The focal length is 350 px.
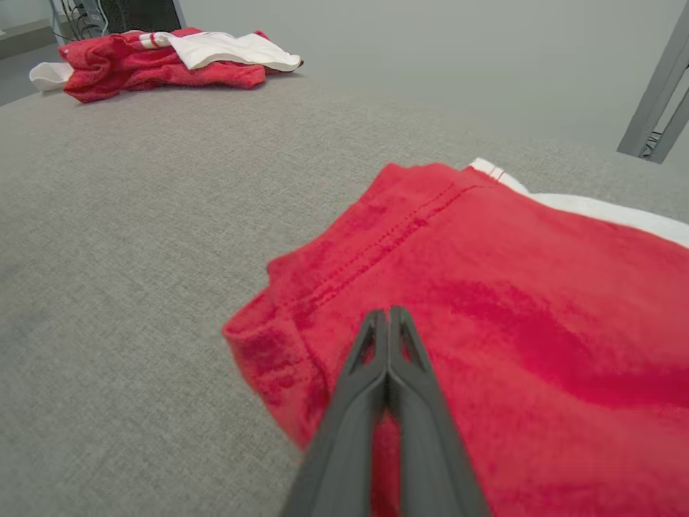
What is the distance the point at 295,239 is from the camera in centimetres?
18.4

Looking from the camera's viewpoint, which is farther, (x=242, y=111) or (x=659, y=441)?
(x=242, y=111)

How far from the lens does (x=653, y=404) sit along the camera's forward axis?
77 mm

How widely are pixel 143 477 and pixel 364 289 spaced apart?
9.6 centimetres

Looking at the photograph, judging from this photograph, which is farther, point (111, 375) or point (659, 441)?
point (111, 375)

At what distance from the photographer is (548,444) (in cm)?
7.1

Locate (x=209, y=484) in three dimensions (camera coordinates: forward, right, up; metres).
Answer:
(0.111, -0.043, -0.072)

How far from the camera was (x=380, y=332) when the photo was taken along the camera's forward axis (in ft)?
0.287

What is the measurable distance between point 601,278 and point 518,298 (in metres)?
0.030

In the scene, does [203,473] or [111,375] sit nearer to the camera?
[203,473]

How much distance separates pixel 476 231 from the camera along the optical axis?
115 mm

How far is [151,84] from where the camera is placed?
37.8cm

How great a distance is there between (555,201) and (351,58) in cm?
64.3

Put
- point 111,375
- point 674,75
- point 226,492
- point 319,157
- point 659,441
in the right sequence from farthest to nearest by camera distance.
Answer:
point 674,75 → point 319,157 → point 111,375 → point 226,492 → point 659,441

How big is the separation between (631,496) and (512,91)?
1.966 ft

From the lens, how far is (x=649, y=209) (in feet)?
0.621

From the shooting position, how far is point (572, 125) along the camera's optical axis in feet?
1.670

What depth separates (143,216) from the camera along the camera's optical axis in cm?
21.1

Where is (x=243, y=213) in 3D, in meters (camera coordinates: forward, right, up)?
(0.204, -0.055, 0.024)

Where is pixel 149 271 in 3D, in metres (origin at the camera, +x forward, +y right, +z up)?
(0.179, -0.093, -0.006)

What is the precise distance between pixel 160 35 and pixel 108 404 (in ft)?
1.125

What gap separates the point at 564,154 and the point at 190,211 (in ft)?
0.819

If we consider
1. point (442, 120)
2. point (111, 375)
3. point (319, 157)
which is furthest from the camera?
point (442, 120)
